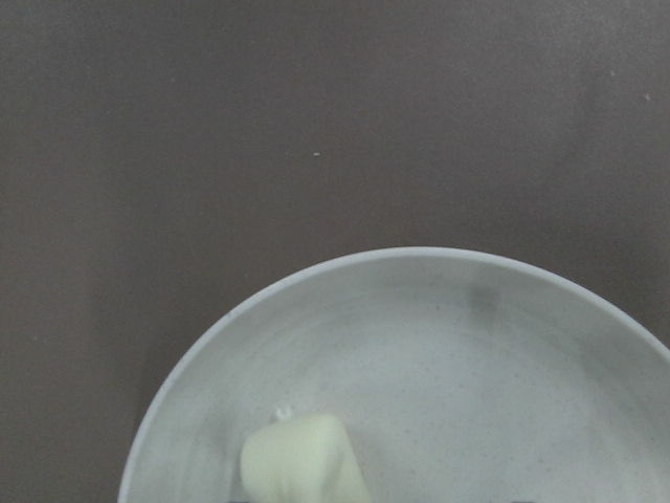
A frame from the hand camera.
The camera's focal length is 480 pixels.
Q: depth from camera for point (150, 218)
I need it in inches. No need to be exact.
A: 8 in
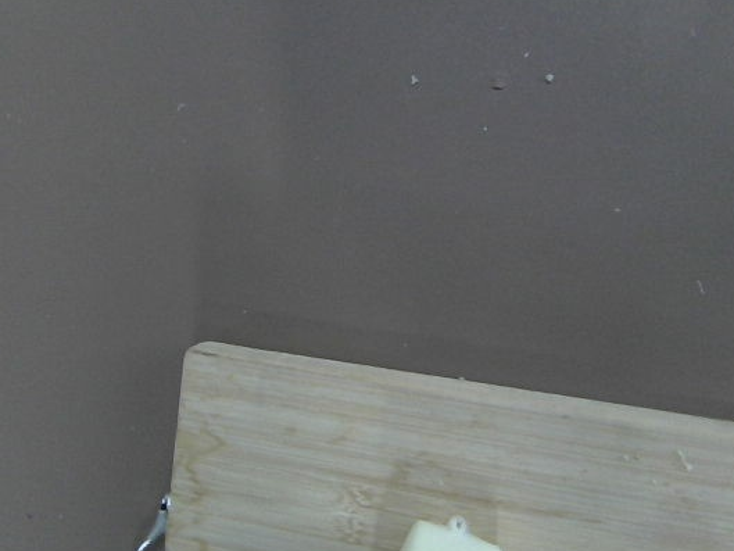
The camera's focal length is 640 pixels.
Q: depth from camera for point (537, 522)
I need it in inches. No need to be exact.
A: 9 in
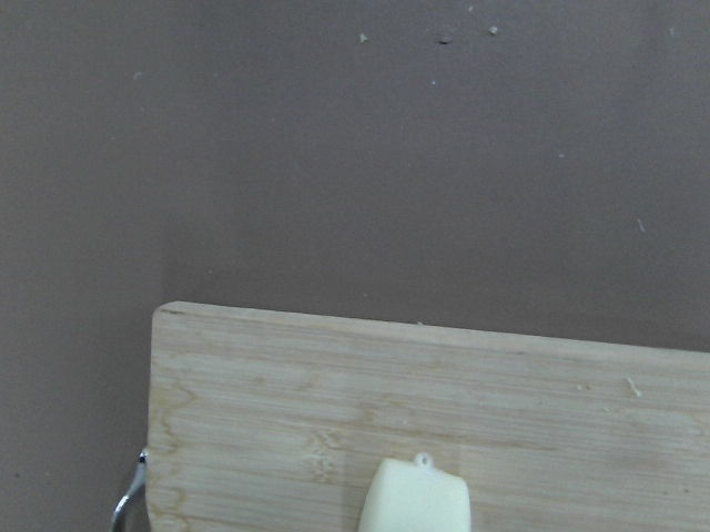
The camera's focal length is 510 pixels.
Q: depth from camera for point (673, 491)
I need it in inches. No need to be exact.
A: 7 in
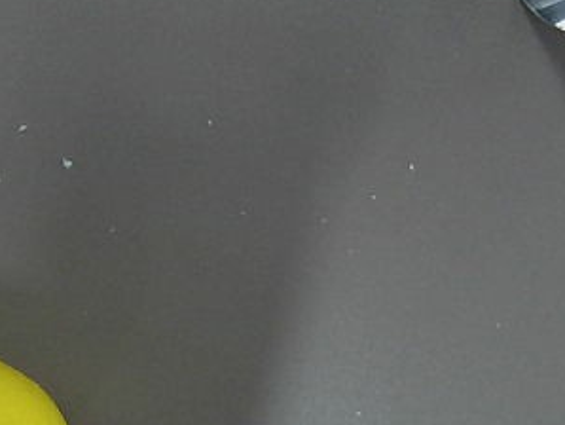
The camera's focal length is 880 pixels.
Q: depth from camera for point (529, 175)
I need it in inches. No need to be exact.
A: 11 in
